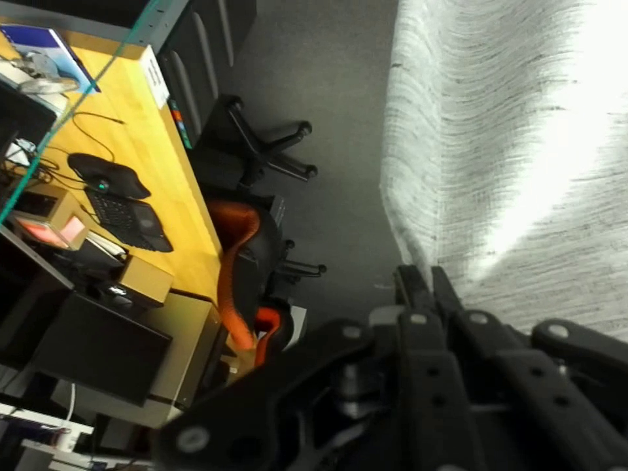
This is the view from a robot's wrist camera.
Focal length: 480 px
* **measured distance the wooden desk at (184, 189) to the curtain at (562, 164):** 1.43 meters.
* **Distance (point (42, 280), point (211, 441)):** 2.41 meters.
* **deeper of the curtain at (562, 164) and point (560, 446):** The curtain at (562, 164).
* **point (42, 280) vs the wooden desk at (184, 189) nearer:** The wooden desk at (184, 189).
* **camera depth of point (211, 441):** 0.09 meters.
